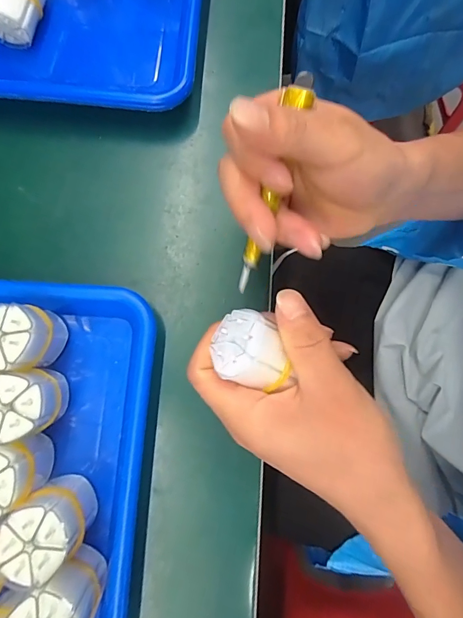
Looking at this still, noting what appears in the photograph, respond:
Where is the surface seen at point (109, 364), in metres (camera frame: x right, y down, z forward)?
(-0.090, 0.038, 0.295)

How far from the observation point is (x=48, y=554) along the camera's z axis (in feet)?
0.738

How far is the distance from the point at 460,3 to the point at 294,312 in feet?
1.974

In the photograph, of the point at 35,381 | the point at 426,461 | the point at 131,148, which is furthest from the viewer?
the point at 426,461

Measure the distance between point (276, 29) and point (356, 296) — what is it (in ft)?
0.911

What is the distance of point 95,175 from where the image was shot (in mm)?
308

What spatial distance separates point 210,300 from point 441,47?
0.624 meters

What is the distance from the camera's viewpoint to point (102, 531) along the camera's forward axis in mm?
285

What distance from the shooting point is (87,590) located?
0.795 feet

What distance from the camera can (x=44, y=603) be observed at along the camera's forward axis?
0.221 m

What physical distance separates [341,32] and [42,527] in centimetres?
71.0

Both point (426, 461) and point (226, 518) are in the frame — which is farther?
point (426, 461)

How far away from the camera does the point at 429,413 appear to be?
37.9 cm

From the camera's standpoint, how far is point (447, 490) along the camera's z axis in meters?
0.385

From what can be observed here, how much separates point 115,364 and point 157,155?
0.172 meters

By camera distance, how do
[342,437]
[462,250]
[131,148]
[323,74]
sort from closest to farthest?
[342,437] → [131,148] → [462,250] → [323,74]

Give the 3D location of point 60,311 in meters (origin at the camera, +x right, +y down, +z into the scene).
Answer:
(-0.128, -0.001, 0.292)

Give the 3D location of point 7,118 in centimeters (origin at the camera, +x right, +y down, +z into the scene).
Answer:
(-19.3, -16.5, 31.0)

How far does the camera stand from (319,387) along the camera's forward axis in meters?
0.205

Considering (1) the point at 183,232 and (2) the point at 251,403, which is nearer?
(2) the point at 251,403

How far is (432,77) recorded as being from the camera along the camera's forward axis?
2.127 ft

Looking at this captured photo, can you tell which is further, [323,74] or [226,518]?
[323,74]

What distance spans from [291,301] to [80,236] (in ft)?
0.609
